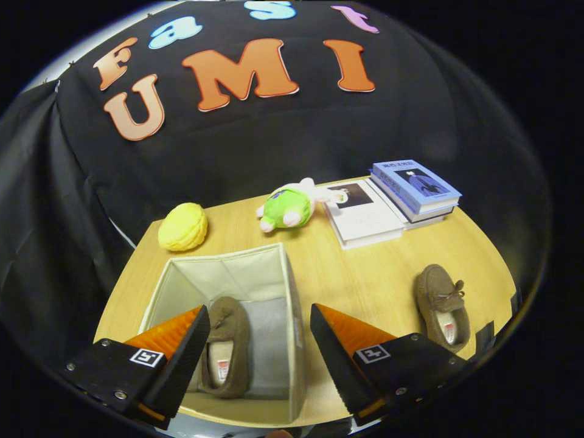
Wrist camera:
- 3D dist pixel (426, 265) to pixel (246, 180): 681 mm.
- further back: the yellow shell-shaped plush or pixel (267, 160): Pixel (267, 160).
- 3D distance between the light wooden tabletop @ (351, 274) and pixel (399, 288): 108 mm.
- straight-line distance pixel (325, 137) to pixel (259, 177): 310 mm.
